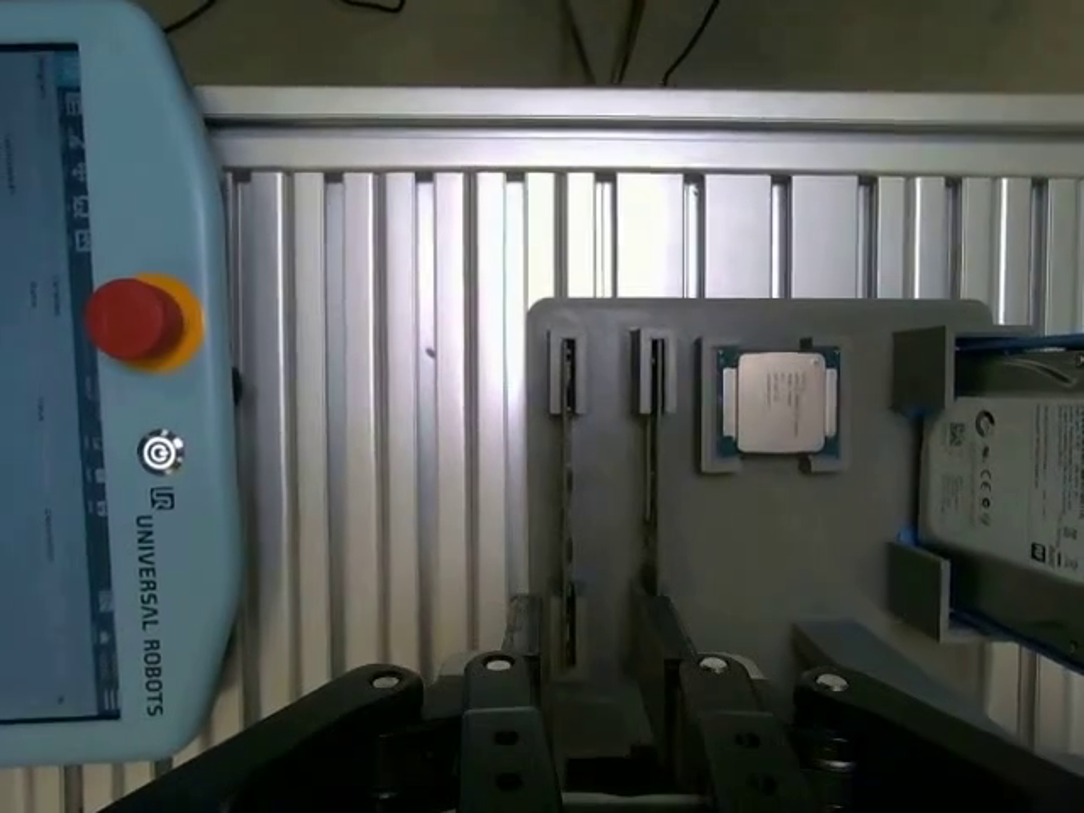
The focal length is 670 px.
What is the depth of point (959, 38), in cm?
109.1
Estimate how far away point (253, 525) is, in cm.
29.2
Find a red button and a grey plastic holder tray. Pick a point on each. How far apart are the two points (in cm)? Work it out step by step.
Red button: pixel (132, 320), depth: about 22.9 cm
Grey plastic holder tray: pixel (773, 546), depth: about 29.4 cm
Gap in the image plane: about 26.1 cm
Depth gap = 29.4 - 22.9 = 6.5 cm
Straight-line distance = sqrt(gap in the image plane^2 + depth gap^2) = sqrt(26.1^2 + 6.5^2) = 26.9 cm
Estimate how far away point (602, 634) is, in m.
0.292
